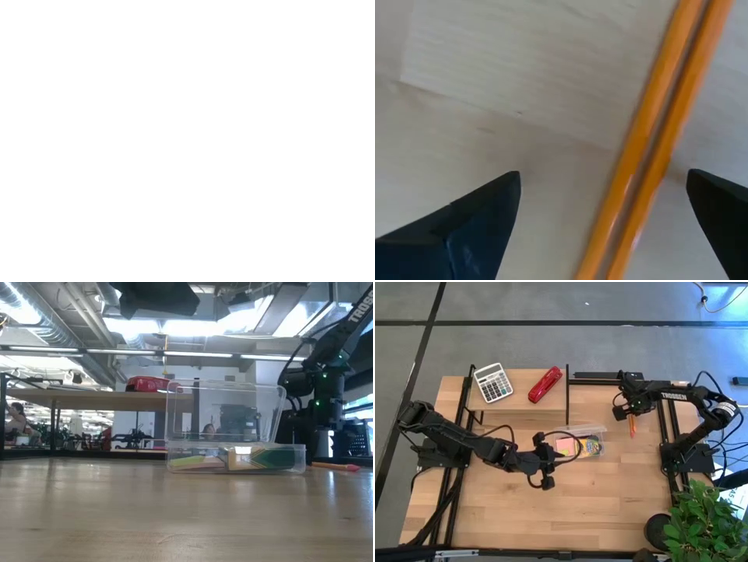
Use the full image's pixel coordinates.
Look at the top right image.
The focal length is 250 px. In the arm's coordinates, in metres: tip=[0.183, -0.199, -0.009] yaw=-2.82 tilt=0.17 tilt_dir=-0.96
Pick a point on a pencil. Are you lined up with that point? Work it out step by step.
Pencil: pixel (659, 148)
Where the gripper would land: (607, 176)
Gap right in the image ≈ 0.024 m
Gap up in the image ≈ 0.014 m
Image right, in the arm's axes = (cos(yaw), sin(yaw)) = (cos(-2.82), sin(-2.82)) = (-0.949, -0.316)
Image up, in the arm's axes = (-sin(yaw), cos(yaw)) = (0.316, -0.949)
Move = gap right × image right + gap up × image up = 0.024 × (-0.949, -0.316) + 0.014 × (0.316, -0.949) = (-0.018, -0.021) m
New position = tip + move = (0.183, -0.199) + (-0.018, -0.021) = (0.165, -0.220) m
Distance to move = √((-0.018)² + (-0.021)²) = 0.028 m
Lined up (within 0.02 m)? 0.028 ≥ 0.02, so no
